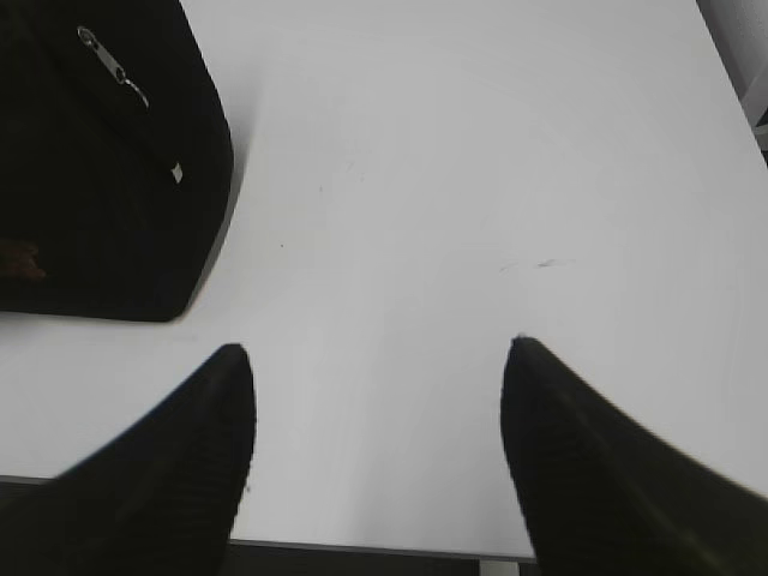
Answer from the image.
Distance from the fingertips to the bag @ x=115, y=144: 26 cm.
